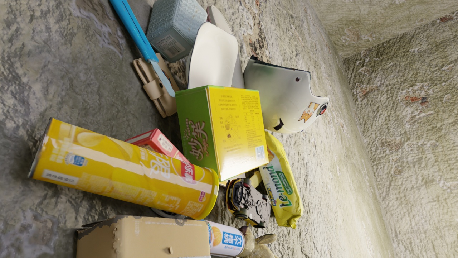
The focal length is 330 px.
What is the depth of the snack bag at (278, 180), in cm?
81.4
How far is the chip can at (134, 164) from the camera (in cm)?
40.2
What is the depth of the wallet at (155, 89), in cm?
60.6
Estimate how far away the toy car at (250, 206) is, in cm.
63.2
